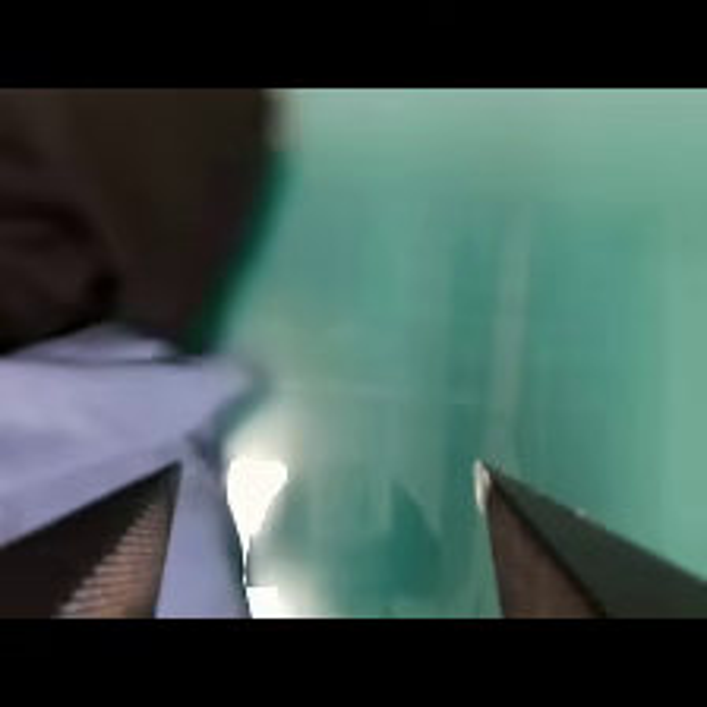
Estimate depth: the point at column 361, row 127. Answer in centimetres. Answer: I'd estimate 32 centimetres.
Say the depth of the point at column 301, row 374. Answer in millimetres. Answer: The camera is 301 millimetres from the point at column 301, row 374.
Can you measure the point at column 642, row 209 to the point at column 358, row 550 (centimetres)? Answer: Best guess: 18 centimetres.
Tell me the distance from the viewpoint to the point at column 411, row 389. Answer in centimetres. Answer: 30 centimetres or so.
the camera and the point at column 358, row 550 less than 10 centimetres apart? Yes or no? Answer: no
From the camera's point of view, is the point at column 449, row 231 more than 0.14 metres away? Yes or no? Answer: yes
